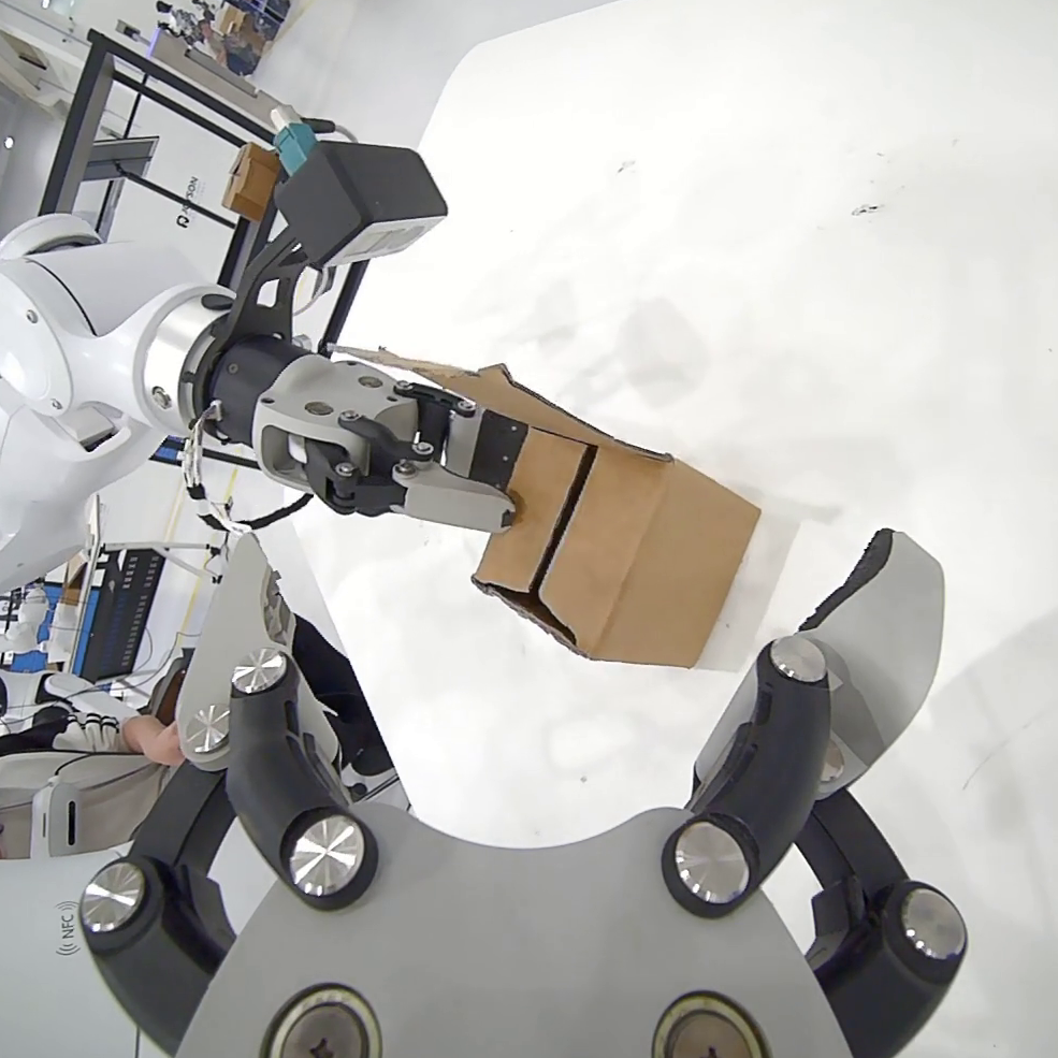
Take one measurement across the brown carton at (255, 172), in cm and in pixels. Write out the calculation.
True size ≈ 15.6 cm
Edges: (241, 215), (264, 148)
Size in the image = √((264 − 241)² + (215 − 148)²) = 71 px
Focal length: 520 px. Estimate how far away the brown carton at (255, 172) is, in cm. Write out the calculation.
Distance from the camera = focal length × true size ÷ size in the image = 520 × 15.6 ÷ 71 = 114.3 cm
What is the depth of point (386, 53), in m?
2.757
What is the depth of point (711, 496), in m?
0.206
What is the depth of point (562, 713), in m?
0.293
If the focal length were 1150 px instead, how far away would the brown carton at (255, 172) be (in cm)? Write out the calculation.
Distance from the camera = focal length × true size ÷ size in the image = 1150 × 15.6 ÷ 71 = 252.7 cm
